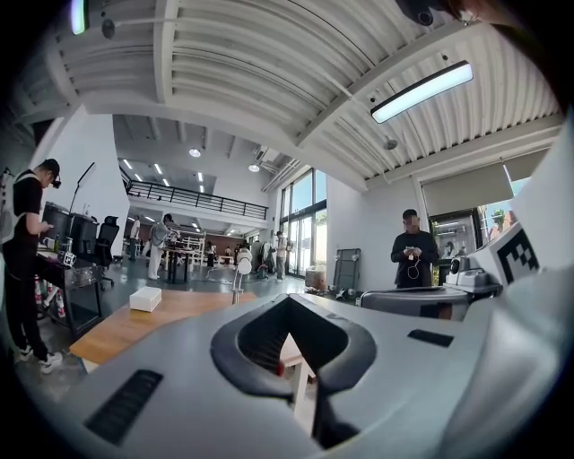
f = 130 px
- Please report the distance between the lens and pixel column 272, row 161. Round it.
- ~6.2 metres
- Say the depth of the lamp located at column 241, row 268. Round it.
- ~0.5 metres
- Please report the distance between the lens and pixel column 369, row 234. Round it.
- ~2.7 metres
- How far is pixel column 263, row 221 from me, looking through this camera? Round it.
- ~7.8 metres
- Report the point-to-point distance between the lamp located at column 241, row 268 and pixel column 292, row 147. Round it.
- ~1.9 metres
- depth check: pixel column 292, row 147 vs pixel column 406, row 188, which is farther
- pixel column 406, row 188
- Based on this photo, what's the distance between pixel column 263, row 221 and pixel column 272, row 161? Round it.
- ~3.3 metres
